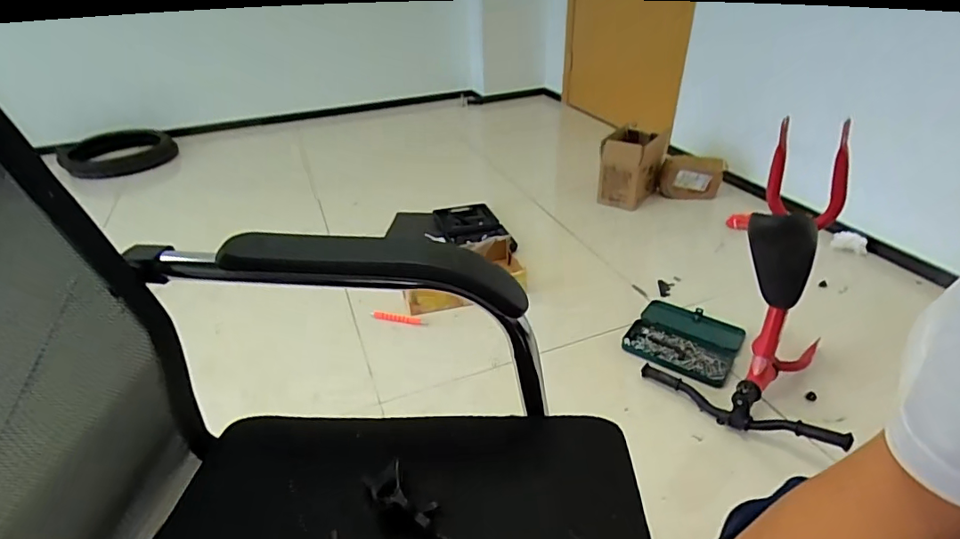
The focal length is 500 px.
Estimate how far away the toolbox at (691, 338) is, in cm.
125.2
